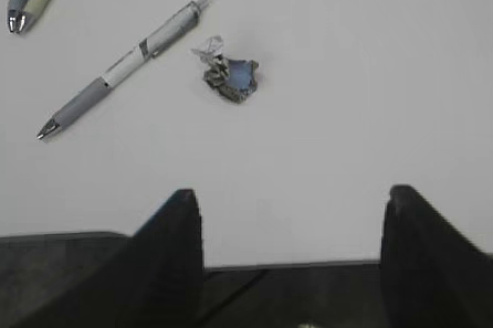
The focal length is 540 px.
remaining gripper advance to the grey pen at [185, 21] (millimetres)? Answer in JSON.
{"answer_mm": 272}
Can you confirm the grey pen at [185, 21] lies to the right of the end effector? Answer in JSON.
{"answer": false}
